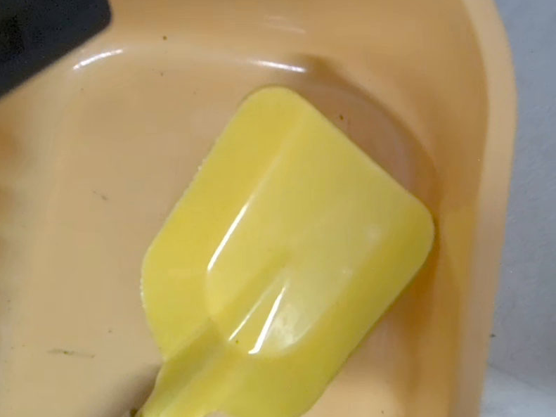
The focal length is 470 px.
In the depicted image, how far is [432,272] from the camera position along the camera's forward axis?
141 mm

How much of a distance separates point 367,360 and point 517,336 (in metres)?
0.051

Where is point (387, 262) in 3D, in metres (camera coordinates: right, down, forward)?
(0.033, 0.015, 0.135)

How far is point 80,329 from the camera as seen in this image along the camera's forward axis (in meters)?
0.177

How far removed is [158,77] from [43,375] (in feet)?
0.345

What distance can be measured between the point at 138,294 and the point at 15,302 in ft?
0.137

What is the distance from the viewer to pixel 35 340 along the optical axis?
0.587ft

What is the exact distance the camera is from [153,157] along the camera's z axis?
18.2cm

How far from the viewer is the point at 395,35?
133 millimetres

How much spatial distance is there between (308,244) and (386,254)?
0.074ft

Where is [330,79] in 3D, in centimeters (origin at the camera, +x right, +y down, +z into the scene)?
(1.9, -4.0, 16.4)

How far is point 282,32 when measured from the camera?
16.2cm

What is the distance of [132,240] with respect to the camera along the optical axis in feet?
0.587

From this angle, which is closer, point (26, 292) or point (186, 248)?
point (186, 248)

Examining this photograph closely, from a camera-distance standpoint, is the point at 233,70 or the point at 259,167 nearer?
the point at 259,167

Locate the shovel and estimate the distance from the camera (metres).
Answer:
(280, 256), 0.141 metres

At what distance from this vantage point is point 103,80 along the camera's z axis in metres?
0.189
